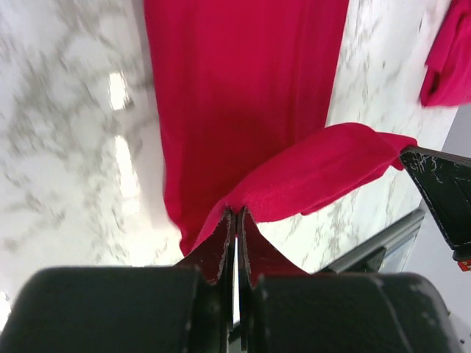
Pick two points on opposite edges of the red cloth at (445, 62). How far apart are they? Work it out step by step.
Actual size ≈ 13.0 cm
Opposite edges: (445, 16), (445, 105)
Size in the image = 105 − 16 = 89 px
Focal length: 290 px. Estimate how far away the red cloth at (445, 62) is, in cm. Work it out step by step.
Depth = focal length × actual size / size in the image = 290 × 13.0 / 89 = 42.4 cm
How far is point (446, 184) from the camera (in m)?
0.212
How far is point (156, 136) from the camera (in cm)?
20.0
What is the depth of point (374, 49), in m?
0.318
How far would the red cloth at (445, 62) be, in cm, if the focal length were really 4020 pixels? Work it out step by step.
Depth = focal length × actual size / size in the image = 4020 × 13.0 / 89 = 587.2 cm
